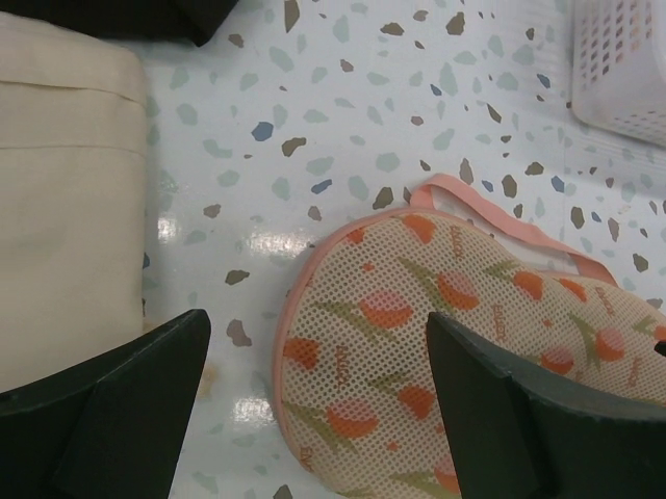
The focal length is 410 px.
**Please estimate the fingertips' distance from the black garment near column 153, row 20. Tell me briefly.**
7.8 in from the fingertips.

**Is the white basket near column 620, row 36 positioned less than 5.7 in from the arm's fingertips?**
No

**Must the jaws be moved left so they line up with the bag near column 357, row 408?**
No

